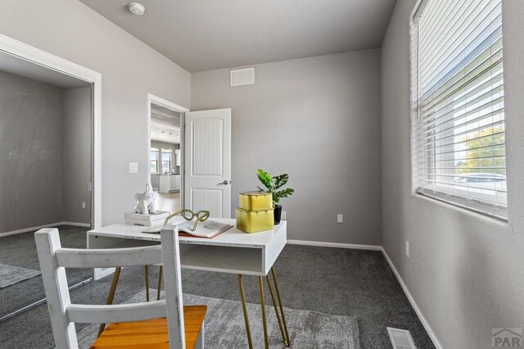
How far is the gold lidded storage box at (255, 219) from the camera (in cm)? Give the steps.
Edge pixels: (235, 220), (274, 221)
True span ≈ 19.3 cm
Span in pixels = √((274 − 235)² + (221 − 220)²) = 39 px
Focal length ≈ 260 px
Depth = focal length × true span ÷ span in pixels = 260 × 19.3 ÷ 39 = 128.7 cm
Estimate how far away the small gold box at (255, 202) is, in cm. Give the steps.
Edge pixels: (238, 201), (272, 199)
True span ≈ 17.0 cm
Span in pixels = √((272 − 238)² + (201 − 199)²) = 34 px
Depth = focal length × true span ÷ span in pixels = 260 × 17.0 ÷ 34 = 130.0 cm
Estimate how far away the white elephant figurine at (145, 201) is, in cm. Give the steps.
Edge pixels: (146, 184), (146, 214)
True span ≈ 17.9 cm
Span in pixels = 214 − 184 = 30 px
Depth = focal length × true span ÷ span in pixels = 260 × 17.9 ÷ 30 = 155.1 cm
